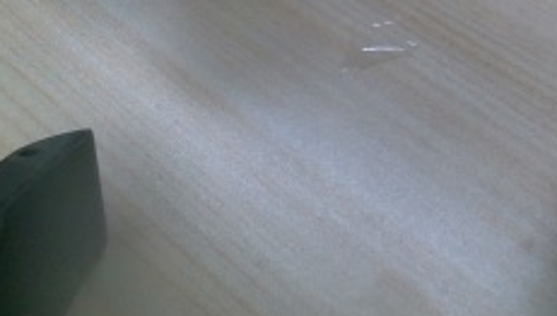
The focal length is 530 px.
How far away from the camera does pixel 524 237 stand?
9.7 cm

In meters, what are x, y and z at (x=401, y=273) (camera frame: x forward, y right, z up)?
(0.096, 0.023, -0.021)

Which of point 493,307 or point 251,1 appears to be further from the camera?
point 251,1

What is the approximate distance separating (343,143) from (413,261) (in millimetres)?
27

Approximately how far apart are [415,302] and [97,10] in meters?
0.09

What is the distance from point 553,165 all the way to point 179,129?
76 millimetres

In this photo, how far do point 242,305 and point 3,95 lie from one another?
0.226ft

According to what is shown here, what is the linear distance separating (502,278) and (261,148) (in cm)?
5.2

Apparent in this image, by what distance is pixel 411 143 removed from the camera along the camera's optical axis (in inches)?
4.15

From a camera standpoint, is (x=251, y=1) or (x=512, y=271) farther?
(x=251, y=1)

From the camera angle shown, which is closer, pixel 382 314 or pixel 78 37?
pixel 382 314

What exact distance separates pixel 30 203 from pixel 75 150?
0.039 feet

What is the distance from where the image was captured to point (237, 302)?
9.6 cm

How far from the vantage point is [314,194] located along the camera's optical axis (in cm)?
10.3

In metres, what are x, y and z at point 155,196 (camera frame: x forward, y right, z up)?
(0.105, -0.024, -0.007)

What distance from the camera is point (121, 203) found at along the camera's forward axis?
0.10 meters

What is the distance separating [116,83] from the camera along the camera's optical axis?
0.12 m

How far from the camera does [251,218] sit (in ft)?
0.34

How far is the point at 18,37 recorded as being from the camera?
0.12m

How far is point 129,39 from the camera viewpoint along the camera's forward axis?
0.12 meters

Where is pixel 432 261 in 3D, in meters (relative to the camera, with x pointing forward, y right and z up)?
(0.097, 0.029, -0.019)
